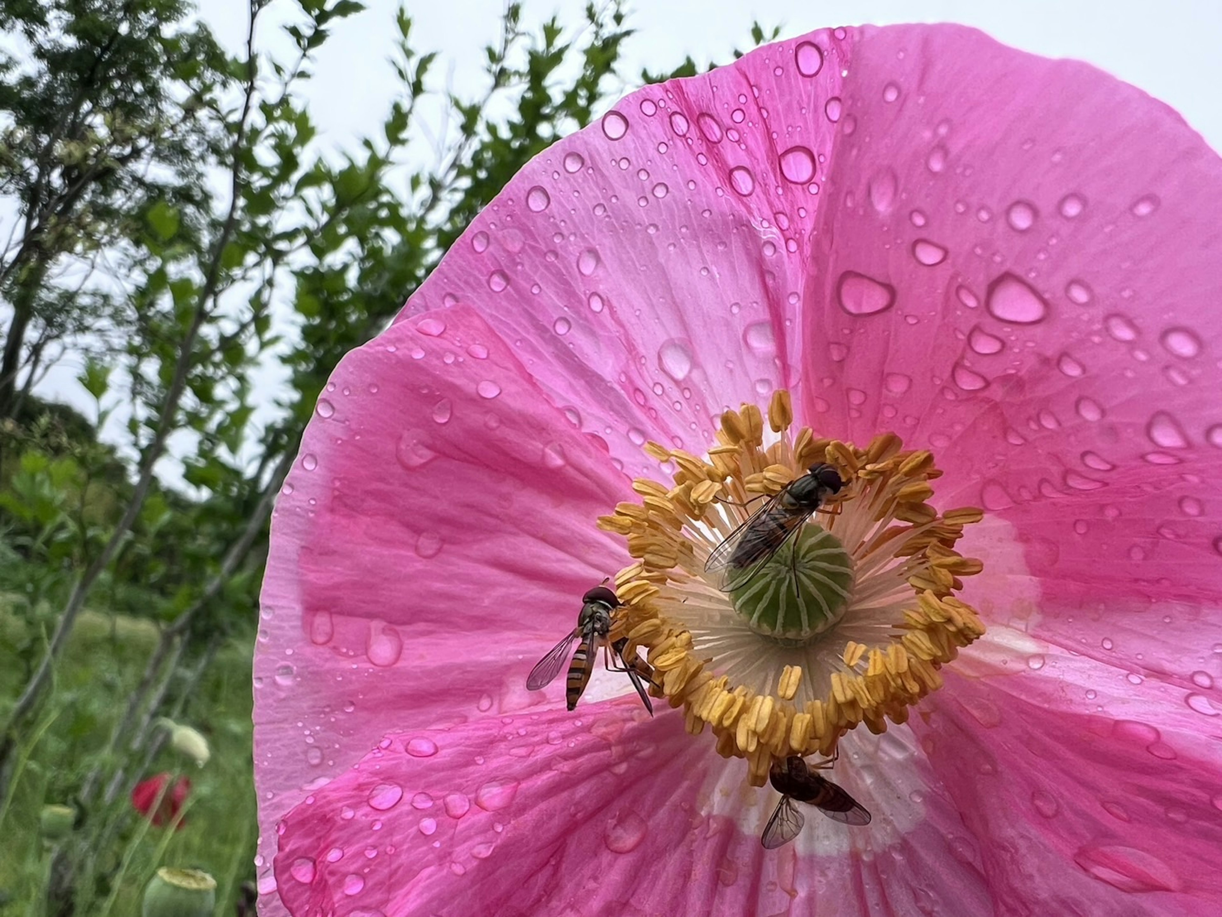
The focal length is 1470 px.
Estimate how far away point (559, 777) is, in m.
0.12
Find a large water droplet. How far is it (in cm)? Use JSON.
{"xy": [1126, 868], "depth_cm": 11.1}
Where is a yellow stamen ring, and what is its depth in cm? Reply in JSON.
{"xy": [837, 659], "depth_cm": 13.7}
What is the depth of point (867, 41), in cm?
11.6
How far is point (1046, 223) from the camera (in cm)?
11.0
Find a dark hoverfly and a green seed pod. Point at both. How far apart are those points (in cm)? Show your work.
Dark hoverfly: at (771, 527), depth ≈ 13.1 cm
Green seed pod: at (798, 587), depth ≈ 13.9 cm
Gap in the image plane ≈ 0.7 cm
Depth gap = 13.9 - 13.1 = 0.8 cm
Total distance = sqrt(gap in the image plane^2 + depth gap^2) = sqrt(0.7^2 + 0.8^2) = 1.1 cm
